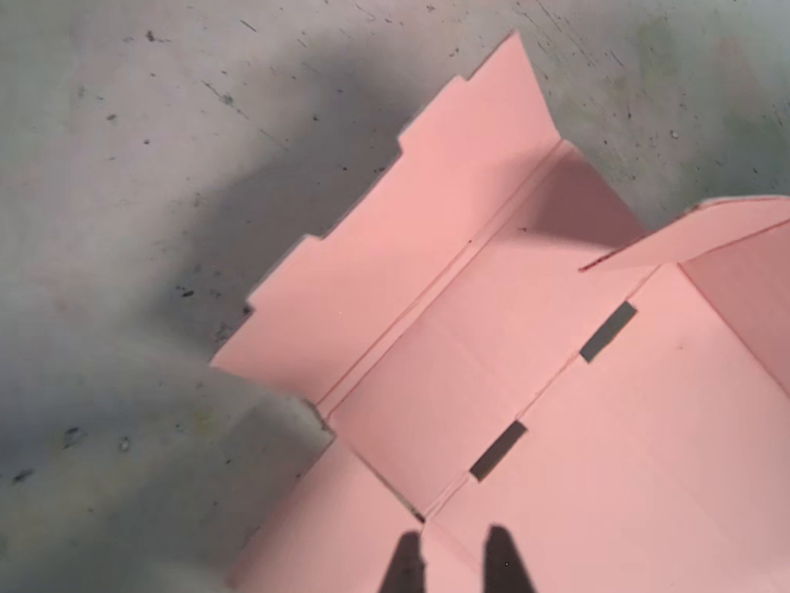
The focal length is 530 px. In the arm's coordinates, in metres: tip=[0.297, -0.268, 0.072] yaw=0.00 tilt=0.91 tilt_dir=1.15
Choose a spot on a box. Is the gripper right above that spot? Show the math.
Box: at (655, 427)
Where the gripper would land: (348, 521)
Offset right in the picture ≈ 0.098 m
Offset up in the picture ≈ 0.022 m
Picture right, in the arm's axes = (cos(yaw), sin(yaw)) = (cos(0.00), sin(0.00)) = (1.000, 0.000)
Picture up, in the arm's axes = (-sin(yaw), cos(yaw)) = (0.000, 1.000)
Move = offset right × picture right + offset up × picture up = 0.098 × (1.000, 0.000) + 0.022 × (0.000, 1.000) = (0.098, 0.022) m
Target = tip + move = (0.297, -0.268) + (0.098, 0.022) = (0.395, -0.246) m
Distance to move = √(0.098² + 0.022²) = 0.100 m
Lined up (within 0.02 m)? 0.100 ≥ 0.02, so no
